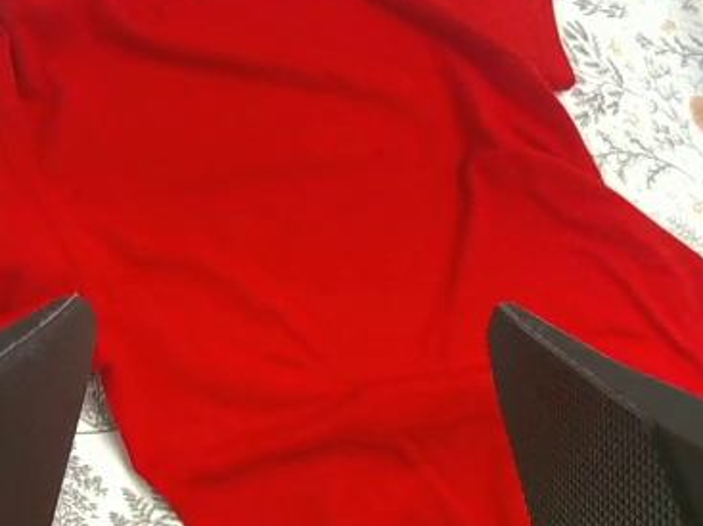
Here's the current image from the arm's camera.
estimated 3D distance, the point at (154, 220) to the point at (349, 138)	5.6in
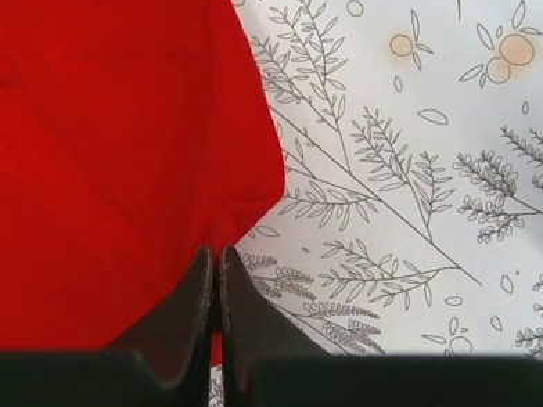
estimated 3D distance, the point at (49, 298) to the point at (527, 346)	7.3in
